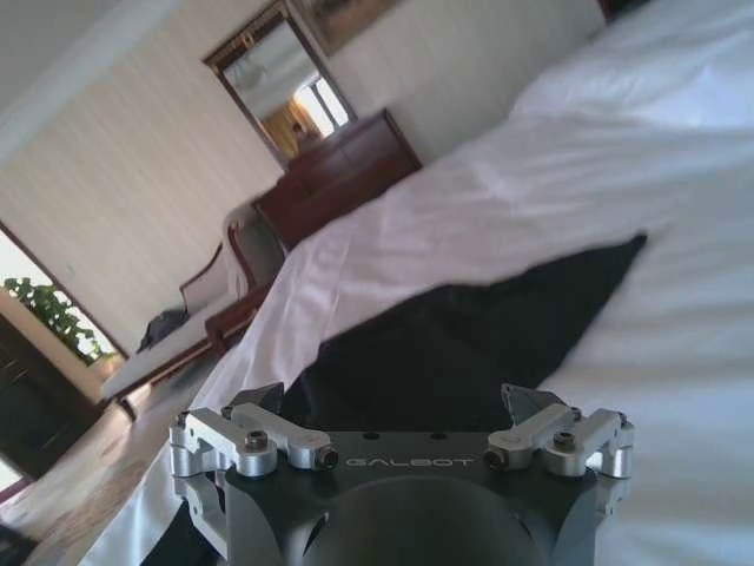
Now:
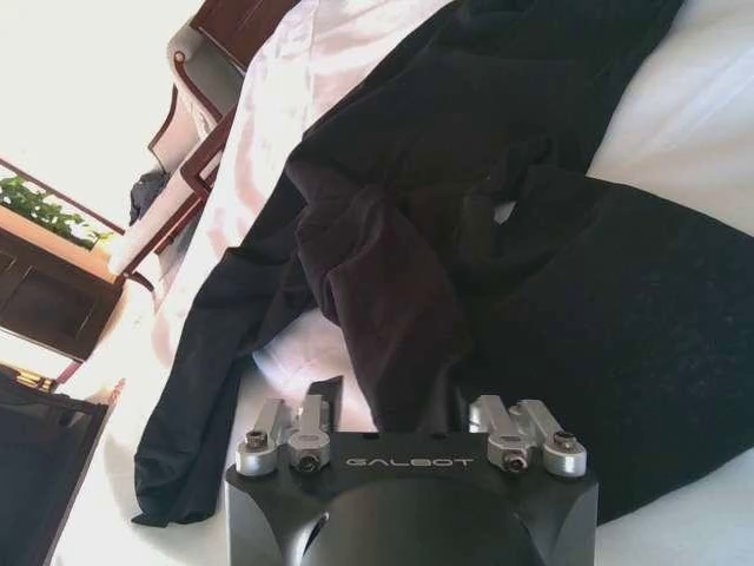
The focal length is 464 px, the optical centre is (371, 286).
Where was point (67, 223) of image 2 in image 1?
[78, 336]
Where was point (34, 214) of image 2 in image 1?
[52, 321]
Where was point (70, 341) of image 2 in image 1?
[30, 455]
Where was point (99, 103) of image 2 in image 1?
[152, 243]
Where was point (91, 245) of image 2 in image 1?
[90, 362]
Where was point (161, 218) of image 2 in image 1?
[170, 354]
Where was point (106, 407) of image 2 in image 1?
[36, 543]
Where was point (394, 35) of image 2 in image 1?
[404, 286]
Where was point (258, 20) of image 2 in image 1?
[307, 211]
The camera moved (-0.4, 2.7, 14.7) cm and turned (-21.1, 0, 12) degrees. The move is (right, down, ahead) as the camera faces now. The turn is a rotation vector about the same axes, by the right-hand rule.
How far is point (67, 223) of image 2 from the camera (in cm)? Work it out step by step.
In image 1: (78, 336)
Lens distortion: small
Corrected for the turn = (78, 336) rotated by (21.1, 0, -12) degrees = (76, 225)
Disparity in x = 76 - 67 = 9 px, too small to triangulate
Depth ≈ 474.8 cm
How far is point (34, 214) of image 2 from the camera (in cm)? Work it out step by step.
In image 1: (52, 321)
Lens distortion: small
Corrected for the turn = (52, 321) rotated by (21.1, 0, -12) degrees = (44, 216)
Disparity in x = 44 - 34 = 10 px
Pixels from centre = 44 - 371 = -327 px
Depth = (focal length × move right - pixels from centre × move ahead) / disparity = (464 × (-0.4) - (-327) × 14.7) / 10 = (-185.6 - (-4806.9)) / 10 = 4621.3 / 10 = 462.1 cm
